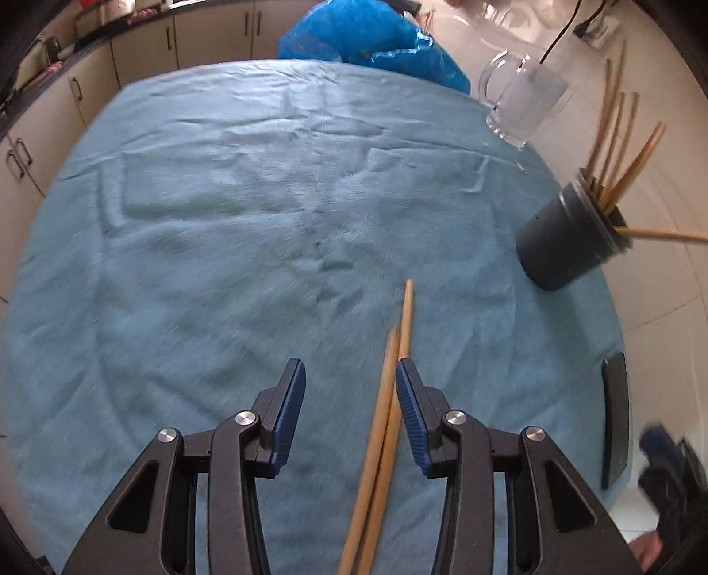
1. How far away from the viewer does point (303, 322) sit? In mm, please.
153 millimetres.
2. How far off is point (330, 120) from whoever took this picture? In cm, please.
23 centimetres.
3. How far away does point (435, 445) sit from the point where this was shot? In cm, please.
7 centimetres.
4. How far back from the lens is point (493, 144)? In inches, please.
12 inches.
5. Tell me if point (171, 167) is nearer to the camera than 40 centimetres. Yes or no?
Yes.
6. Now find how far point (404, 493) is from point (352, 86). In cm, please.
42 centimetres.
